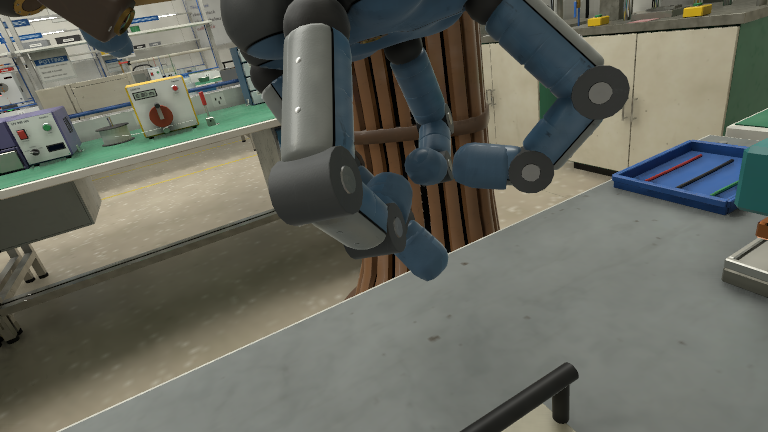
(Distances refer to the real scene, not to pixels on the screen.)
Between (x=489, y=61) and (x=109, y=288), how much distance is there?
2.769 m

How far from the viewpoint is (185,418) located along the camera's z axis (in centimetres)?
32.7

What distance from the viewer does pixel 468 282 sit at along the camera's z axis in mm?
424

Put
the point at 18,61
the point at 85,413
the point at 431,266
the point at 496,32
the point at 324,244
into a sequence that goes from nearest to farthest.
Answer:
the point at 496,32, the point at 431,266, the point at 85,413, the point at 324,244, the point at 18,61

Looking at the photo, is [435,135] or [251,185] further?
[251,185]

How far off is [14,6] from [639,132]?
246.3cm

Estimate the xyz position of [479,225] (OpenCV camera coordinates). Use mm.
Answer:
(243, 24, 1083)

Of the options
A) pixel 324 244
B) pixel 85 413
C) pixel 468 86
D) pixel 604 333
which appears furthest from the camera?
pixel 324 244

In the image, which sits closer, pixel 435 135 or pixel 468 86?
pixel 435 135

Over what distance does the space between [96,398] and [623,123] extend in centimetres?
269.8

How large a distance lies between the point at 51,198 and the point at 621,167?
3020 mm

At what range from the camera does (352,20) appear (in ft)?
0.533

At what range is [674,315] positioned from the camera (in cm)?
33.6

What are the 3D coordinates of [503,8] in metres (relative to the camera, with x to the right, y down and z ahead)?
(0.048, -0.084, 0.172)

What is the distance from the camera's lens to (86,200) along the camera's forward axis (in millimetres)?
2287

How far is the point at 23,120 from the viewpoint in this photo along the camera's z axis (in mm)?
1441

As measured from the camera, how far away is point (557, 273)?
412mm

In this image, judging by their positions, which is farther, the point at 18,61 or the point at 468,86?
the point at 18,61

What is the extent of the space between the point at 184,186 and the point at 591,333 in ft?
13.607

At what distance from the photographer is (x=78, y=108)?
201.7 centimetres

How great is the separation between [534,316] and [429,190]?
0.733 metres

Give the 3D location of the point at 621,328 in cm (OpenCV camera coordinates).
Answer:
(18.6, 8.8, 33.4)

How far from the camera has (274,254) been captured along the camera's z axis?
2.352 meters
